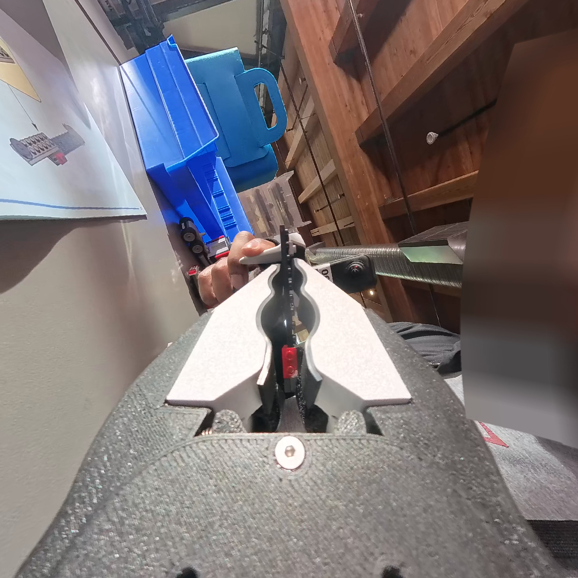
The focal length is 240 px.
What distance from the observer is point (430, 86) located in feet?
8.385

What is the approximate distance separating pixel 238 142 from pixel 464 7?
2.584m

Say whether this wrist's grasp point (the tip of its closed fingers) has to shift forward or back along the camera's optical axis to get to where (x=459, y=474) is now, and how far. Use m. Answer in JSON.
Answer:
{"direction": "back", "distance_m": 0.102}

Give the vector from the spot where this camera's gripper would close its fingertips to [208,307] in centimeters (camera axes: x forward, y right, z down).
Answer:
(15.3, -10.2, 3.9)

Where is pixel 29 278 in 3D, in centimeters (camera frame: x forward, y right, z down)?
(9.3, -10.0, -0.4)

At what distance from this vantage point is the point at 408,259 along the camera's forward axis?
2.734 metres

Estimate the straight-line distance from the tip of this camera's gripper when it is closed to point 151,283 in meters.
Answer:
0.118

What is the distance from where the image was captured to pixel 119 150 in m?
0.245

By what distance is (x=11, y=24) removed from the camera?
150mm

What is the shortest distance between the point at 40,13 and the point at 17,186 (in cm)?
22.9

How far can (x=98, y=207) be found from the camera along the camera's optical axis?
159mm

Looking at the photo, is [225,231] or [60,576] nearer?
[60,576]

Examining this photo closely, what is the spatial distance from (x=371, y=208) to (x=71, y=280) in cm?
440.1

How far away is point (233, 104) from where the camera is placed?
26.05 inches

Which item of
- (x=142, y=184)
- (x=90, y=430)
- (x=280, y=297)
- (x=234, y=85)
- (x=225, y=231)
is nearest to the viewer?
(x=90, y=430)

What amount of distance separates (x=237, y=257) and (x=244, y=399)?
0.544ft

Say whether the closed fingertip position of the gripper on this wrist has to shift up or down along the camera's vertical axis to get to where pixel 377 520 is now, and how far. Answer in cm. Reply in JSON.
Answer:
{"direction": "down", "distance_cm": 5.6}

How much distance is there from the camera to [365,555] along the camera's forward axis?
0.126 ft

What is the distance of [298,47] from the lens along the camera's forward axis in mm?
3634

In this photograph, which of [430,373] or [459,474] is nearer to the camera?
[459,474]

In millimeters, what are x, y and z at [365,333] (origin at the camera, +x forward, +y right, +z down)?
(84, 27, 15)

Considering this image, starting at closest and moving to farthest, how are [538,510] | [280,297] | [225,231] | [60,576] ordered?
[60,576]
[280,297]
[538,510]
[225,231]

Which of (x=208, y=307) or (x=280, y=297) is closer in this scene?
(x=280, y=297)

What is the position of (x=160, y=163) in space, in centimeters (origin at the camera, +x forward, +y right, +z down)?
(30.5, -16.2, -15.9)

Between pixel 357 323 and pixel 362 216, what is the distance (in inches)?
169.90

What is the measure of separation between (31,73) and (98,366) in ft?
0.618

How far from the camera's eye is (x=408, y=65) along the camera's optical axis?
2.814 metres
